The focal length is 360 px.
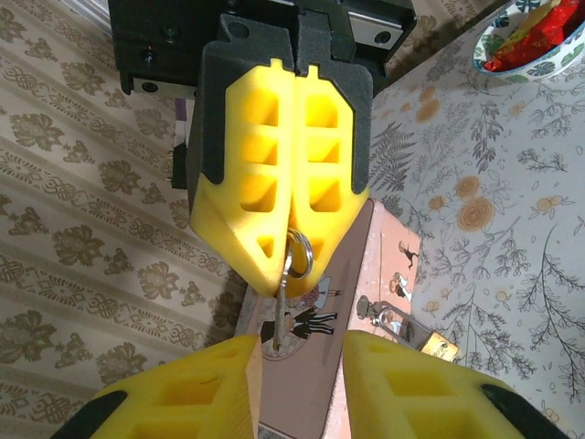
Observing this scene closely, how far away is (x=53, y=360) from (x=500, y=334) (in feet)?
1.777

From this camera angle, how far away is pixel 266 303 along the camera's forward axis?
0.441 m

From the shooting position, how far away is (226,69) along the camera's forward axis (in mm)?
93

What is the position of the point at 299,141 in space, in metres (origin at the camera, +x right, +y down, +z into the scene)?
(0.001, -0.023, 0.102)

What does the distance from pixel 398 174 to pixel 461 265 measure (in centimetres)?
18.8

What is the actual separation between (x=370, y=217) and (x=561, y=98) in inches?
9.13

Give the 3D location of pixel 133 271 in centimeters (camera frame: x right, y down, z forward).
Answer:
(-26.7, 8.4, 58.5)

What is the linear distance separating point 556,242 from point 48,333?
23.86 inches

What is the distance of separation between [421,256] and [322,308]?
0.437 feet

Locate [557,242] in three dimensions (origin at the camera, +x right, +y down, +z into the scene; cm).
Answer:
(22.1, 1.9, 29.8)

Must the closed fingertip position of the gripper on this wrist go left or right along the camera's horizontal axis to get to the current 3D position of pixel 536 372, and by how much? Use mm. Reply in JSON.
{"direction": "right", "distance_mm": 179}

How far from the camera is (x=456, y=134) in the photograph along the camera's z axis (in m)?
0.456

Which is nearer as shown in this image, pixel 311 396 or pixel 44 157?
pixel 311 396

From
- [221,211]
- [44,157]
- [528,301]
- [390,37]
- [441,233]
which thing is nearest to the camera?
[221,211]

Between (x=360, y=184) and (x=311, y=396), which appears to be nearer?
(x=360, y=184)

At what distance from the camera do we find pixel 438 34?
24.35 inches

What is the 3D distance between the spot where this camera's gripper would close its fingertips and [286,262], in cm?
2.4

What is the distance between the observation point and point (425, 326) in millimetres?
352

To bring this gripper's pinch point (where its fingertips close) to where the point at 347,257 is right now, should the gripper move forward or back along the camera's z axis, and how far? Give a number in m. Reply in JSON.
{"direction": "forward", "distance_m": 0.272}

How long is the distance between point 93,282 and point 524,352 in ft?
1.827

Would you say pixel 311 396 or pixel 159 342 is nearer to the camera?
pixel 311 396

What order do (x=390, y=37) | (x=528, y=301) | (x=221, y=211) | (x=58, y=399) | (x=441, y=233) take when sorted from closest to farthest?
(x=221, y=211) → (x=390, y=37) → (x=528, y=301) → (x=441, y=233) → (x=58, y=399)

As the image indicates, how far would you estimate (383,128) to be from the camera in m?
0.599

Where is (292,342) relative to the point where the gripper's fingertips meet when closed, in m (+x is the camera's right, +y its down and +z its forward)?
(-0.006, 0.092, 0.272)

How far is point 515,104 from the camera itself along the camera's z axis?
1.333 feet

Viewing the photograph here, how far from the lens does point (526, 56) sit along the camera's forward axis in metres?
0.363

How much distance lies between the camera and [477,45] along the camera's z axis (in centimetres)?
42.1
